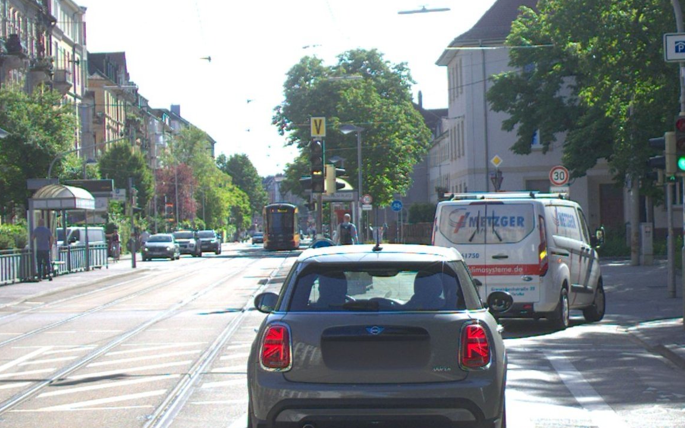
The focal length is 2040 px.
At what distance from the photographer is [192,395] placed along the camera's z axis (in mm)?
18378

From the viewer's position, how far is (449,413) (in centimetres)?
1245

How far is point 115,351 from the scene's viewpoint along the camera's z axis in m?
24.5

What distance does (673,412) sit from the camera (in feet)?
55.3

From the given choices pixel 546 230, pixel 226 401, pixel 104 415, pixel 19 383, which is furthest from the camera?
pixel 546 230

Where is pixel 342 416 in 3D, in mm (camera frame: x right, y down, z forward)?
(0, 1234, 12489)

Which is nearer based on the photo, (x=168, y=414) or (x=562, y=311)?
(x=168, y=414)

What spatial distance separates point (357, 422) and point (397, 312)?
28.6 inches

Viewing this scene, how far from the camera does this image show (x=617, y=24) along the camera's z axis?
158ft

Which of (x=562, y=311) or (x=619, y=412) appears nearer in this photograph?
(x=619, y=412)

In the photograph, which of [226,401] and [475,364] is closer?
[475,364]

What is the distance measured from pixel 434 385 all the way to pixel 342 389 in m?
0.57

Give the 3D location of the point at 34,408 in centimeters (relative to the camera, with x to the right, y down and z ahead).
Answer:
(-256, 160, 1700)

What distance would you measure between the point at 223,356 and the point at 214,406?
6.59 m

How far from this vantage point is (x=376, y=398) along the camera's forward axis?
12262 millimetres

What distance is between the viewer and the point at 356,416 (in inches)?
491

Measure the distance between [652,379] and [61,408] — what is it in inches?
250

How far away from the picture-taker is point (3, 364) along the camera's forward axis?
22578 mm

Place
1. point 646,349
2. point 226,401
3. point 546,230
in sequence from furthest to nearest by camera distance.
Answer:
point 546,230
point 646,349
point 226,401

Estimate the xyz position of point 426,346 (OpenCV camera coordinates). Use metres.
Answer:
(0.52, 0.82, 12.57)

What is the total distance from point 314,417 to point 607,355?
11722 mm

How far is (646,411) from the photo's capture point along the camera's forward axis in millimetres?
16965

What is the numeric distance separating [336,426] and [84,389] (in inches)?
264
